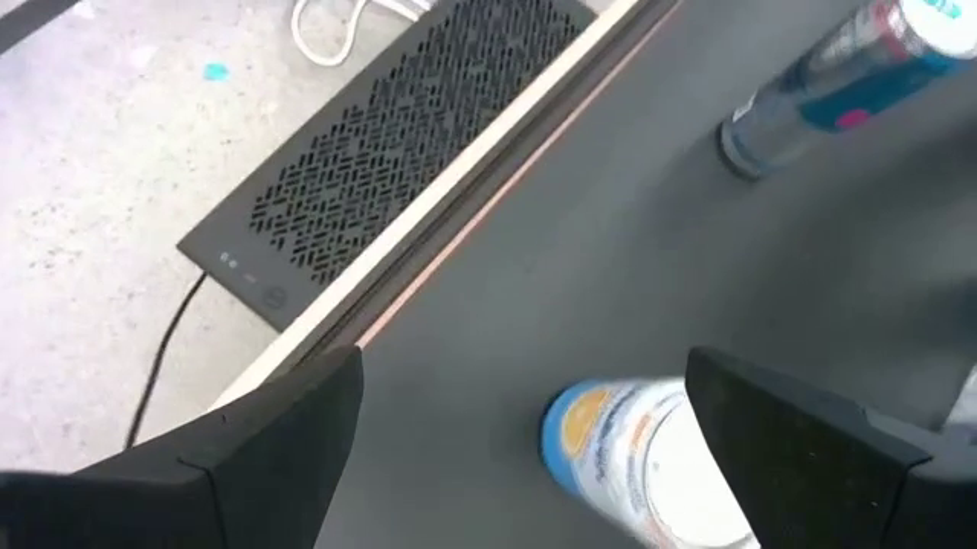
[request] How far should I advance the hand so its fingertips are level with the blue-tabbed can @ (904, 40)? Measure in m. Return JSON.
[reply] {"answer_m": 0.155}
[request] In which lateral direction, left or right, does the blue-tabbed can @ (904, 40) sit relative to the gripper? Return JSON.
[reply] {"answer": "right"}
